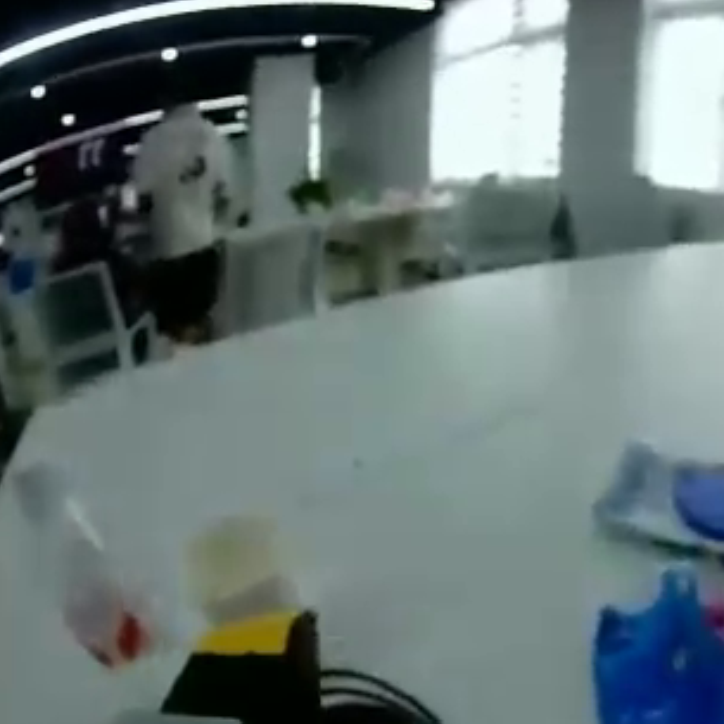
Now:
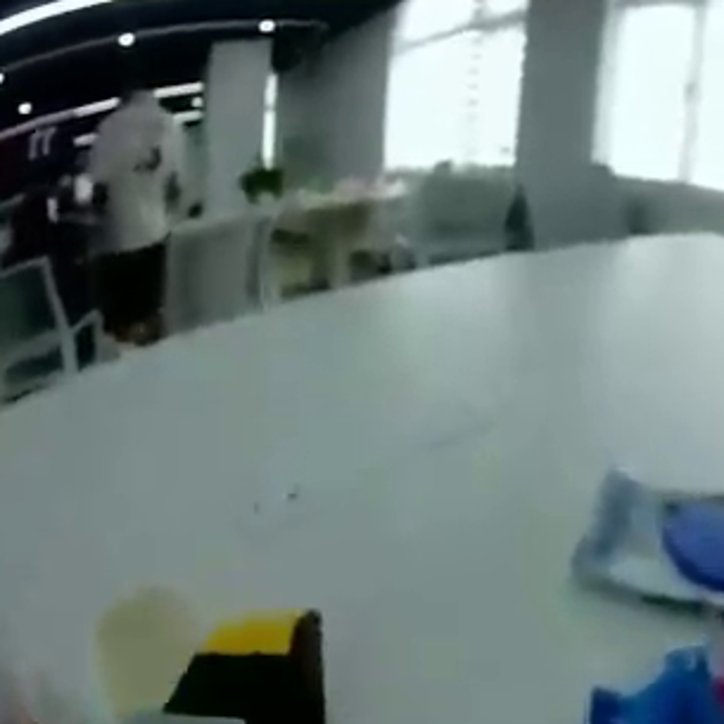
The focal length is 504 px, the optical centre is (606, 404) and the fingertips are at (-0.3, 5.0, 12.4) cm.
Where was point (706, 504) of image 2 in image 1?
[714, 473]
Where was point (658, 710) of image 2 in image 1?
[656, 627]
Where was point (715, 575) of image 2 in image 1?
[717, 527]
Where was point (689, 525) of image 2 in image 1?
[697, 488]
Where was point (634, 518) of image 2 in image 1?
[649, 481]
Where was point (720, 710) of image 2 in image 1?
[707, 631]
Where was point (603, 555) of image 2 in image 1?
[620, 508]
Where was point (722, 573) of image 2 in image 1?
out of view
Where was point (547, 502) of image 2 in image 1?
[574, 478]
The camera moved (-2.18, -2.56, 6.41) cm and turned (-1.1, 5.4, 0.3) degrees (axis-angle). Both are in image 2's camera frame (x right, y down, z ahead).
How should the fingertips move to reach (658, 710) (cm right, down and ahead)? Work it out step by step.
In image 1: (656, 627)
Lens distortion: too large to triangulate
Estimated depth ≈ 21.1 cm
Right of the camera ≈ 2.5 cm
Down from the camera ≈ 14.8 cm
From the fingertips = (right, down, depth) - fingertips = (2.5, 14.8, 21.1) - (-0.3, 5.0, 12.4) = (2.8, 9.8, 8.7) cm
Between the fingers? no
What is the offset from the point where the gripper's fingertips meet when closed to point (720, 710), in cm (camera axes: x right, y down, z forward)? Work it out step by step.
In image 1: (707, 631)
Lens distortion: too large to triangulate
Estimated depth ≈ 20.6 cm
Right of the camera ≈ 5.5 cm
Down from the camera ≈ 14.7 cm
From the fingertips = (right, down, depth) - fingertips = (5.5, 14.7, 20.6) - (-0.3, 5.0, 12.4) = (5.8, 9.7, 8.2) cm
Between the fingers? no
